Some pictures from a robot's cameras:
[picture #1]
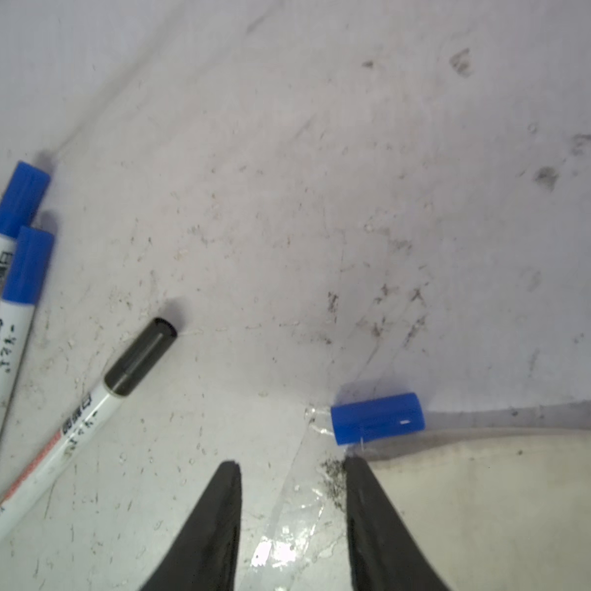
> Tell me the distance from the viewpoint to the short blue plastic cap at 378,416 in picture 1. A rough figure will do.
Roughly 128 mm.
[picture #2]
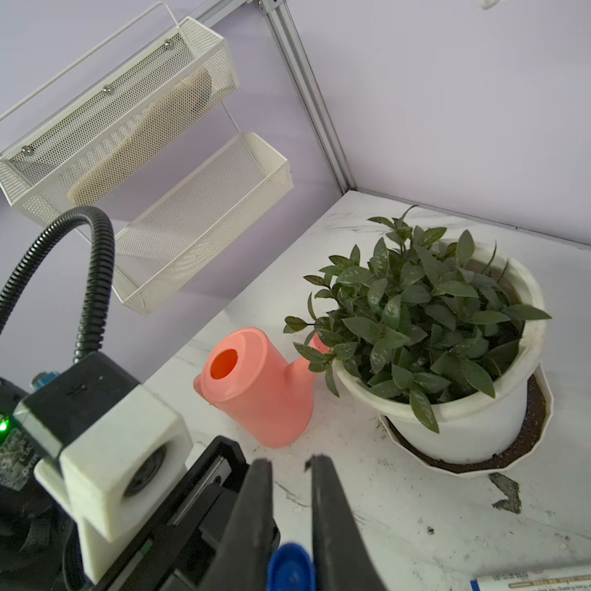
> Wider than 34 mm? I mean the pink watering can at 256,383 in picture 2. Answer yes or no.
Yes.
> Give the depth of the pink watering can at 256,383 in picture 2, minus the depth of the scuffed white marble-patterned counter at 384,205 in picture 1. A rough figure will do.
218 mm.
